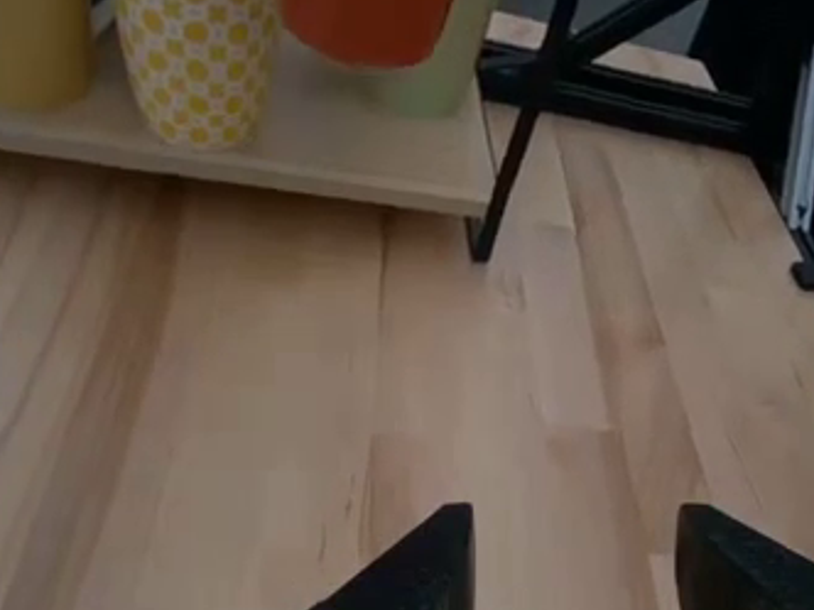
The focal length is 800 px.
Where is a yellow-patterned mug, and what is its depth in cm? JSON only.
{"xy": [194, 8], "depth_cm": 38.3}
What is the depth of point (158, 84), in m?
0.416
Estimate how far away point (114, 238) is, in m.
0.447
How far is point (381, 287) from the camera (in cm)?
47.9
